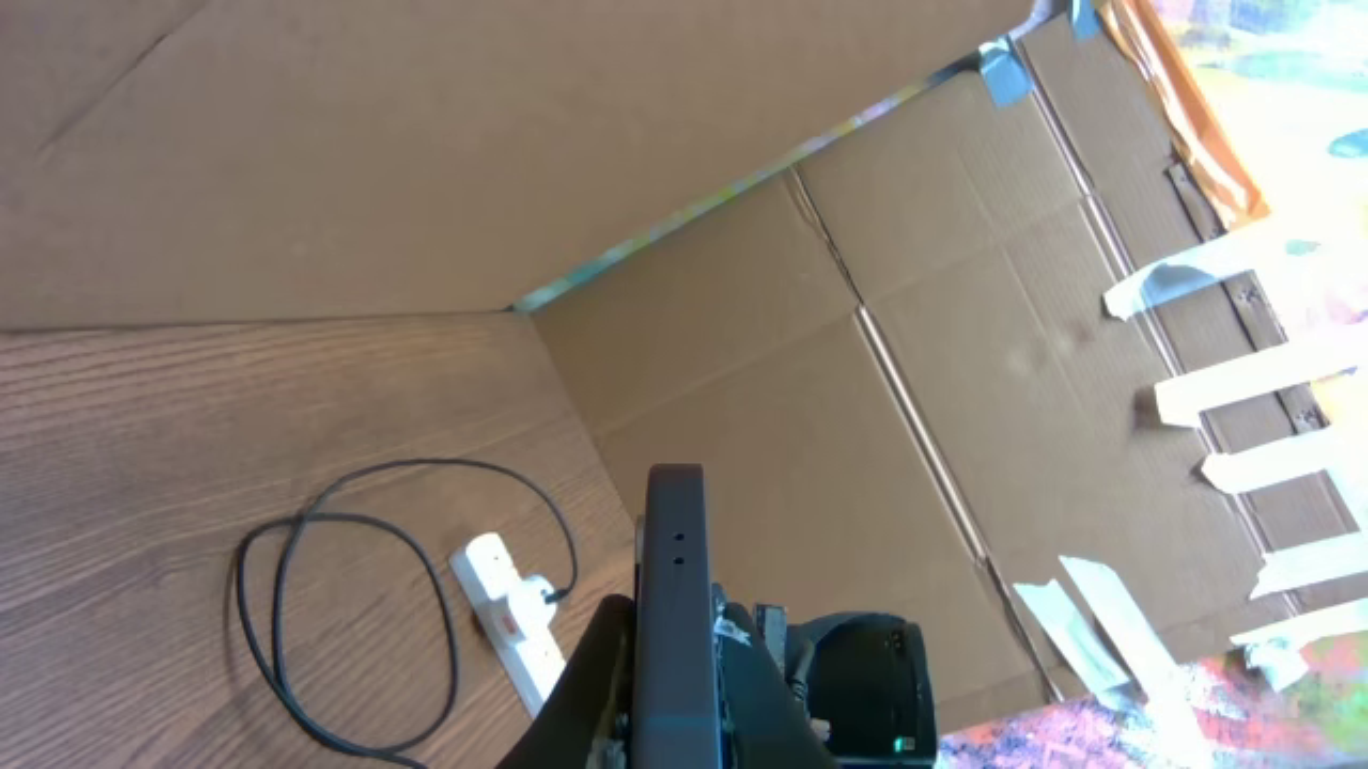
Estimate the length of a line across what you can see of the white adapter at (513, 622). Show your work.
True span ≈ 6.8 cm
Endpoints: (487, 637), (549, 603)
Span in pixels = sqrt((549 - 487)^2 + (637 - 603)^2) = 71 px
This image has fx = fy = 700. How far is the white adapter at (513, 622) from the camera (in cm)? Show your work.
Distance = focal length * true span / span in pixels = 700 * 6.8 / 71 = 67.0 cm
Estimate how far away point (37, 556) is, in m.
0.382
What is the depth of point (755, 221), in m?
0.962
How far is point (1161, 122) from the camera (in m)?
0.828
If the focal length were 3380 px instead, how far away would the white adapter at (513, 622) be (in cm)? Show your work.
Distance = focal length * true span / span in pixels = 3380 * 6.8 / 71 = 323.7 cm
